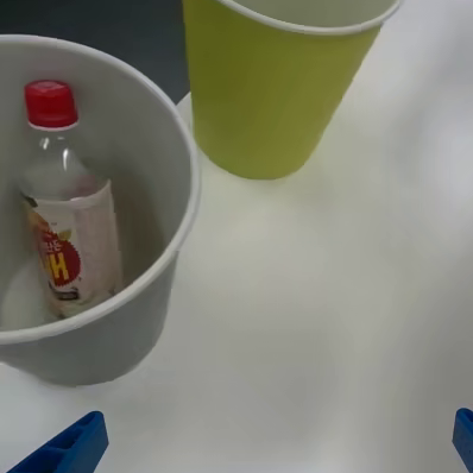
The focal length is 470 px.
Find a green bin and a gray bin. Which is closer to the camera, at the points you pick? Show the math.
Green bin: pixel (269, 88), depth ≈ 42.3 cm
Gray bin: pixel (107, 348), depth ≈ 33.4 cm
Compare the depths: 33.4 < 42.3
Closer to the camera: gray bin
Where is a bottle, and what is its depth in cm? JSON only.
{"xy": [69, 218], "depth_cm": 34.7}
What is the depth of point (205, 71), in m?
0.451
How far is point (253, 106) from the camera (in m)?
0.450
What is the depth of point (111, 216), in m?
0.378
